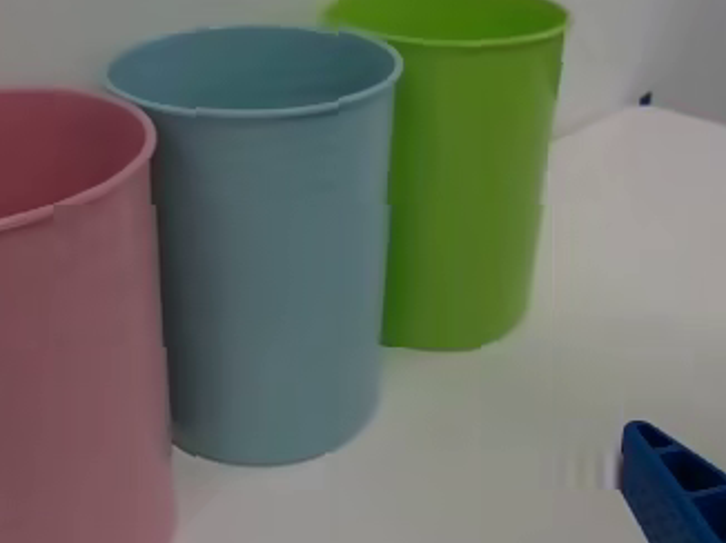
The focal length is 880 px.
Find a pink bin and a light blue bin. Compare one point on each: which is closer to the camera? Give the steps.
Pink bin: at (14, 281), depth ≈ 32.9 cm
Light blue bin: at (270, 183), depth ≈ 43.3 cm
Compare the depths: 32.9 < 43.3
Answer: pink bin
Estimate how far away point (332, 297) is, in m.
0.48
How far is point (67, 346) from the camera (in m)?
0.36
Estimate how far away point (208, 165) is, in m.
0.43
